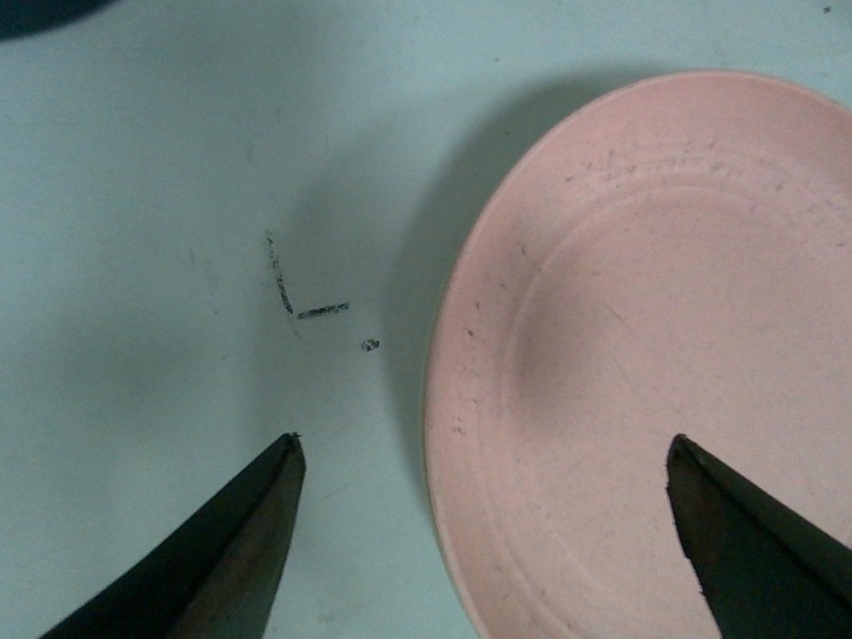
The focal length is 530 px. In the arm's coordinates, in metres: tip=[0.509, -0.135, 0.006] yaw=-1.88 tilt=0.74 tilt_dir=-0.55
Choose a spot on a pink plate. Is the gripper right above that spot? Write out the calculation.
Pink plate: at (648, 289)
Going straight down, the gripper lands at: (418, 435)
Gap right in the picture ≈ 0.084 m
Gap up in the picture ≈ 0.051 m
Picture right, in the arm's axes = (cos(yaw), sin(yaw)) = (cos(-1.88), sin(-1.88)) = (-0.304, -0.953)
Picture up, in the arm's axes = (-sin(yaw), cos(yaw)) = (0.953, -0.304)
Move = gap right × picture right + gap up × picture up = 0.084 × (-0.304, -0.953) + 0.051 × (0.953, -0.304) = (0.023, -0.096) m
New position = tip + move = (0.509, -0.135) + (0.023, -0.096) = (0.532, -0.231) m
Length of the move = √(0.023² + (-0.096)²) = 0.099 m
Lined up (within 0.02 m)? 0.099 ≥ 0.02, so no
